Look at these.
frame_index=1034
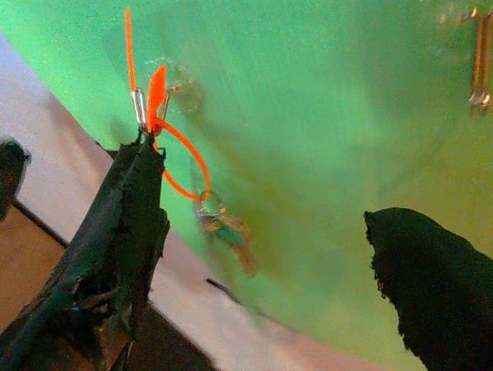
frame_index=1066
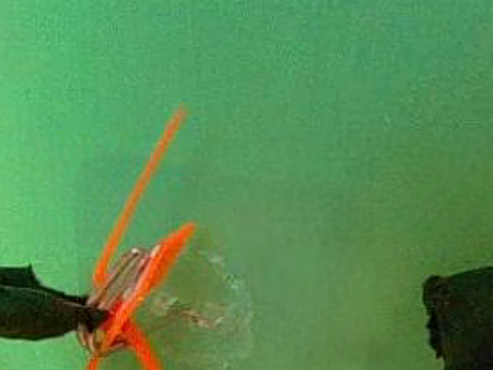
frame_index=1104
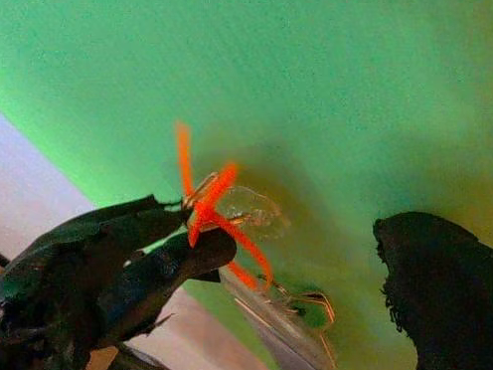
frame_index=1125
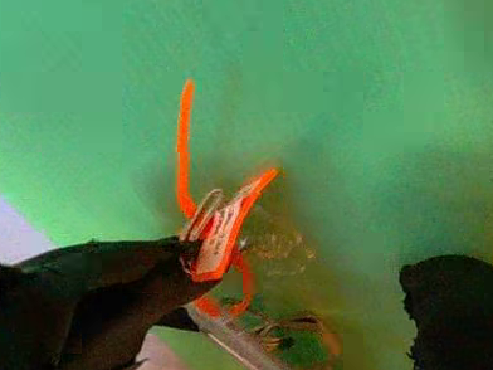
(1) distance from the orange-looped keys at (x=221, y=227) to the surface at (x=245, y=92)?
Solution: About 3.0 cm
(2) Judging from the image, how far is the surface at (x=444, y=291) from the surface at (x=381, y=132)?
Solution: About 2.9 cm
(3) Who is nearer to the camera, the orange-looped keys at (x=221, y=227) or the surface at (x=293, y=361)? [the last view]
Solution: The orange-looped keys at (x=221, y=227)
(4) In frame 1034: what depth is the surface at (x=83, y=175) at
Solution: About 27.4 cm
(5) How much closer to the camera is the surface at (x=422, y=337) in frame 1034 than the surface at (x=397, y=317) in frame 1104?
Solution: 2.0 cm
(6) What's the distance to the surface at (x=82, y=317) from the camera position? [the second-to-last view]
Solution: About 7.0 cm
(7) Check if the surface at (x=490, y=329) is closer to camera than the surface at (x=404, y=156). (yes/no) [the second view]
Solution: Yes
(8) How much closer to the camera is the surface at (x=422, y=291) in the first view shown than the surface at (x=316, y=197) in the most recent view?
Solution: 3.0 cm
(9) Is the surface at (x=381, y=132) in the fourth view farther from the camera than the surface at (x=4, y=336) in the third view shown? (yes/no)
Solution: Yes
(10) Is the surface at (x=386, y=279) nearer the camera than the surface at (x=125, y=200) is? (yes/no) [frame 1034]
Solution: No
